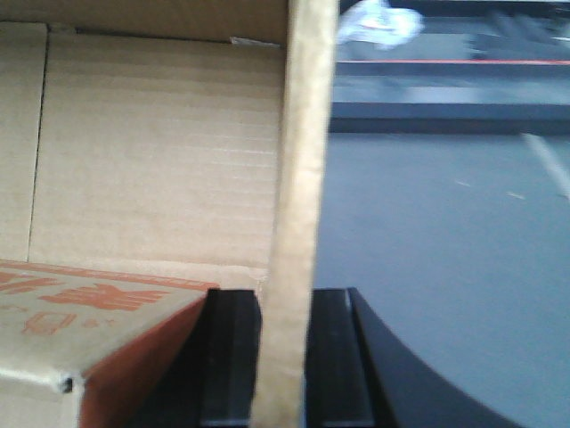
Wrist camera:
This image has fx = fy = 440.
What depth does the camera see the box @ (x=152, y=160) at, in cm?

26.1 cm

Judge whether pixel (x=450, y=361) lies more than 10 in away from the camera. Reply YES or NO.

YES

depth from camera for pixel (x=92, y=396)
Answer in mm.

108 mm

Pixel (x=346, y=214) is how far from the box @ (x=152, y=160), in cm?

48.9 cm

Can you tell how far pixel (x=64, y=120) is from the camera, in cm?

26.5 cm

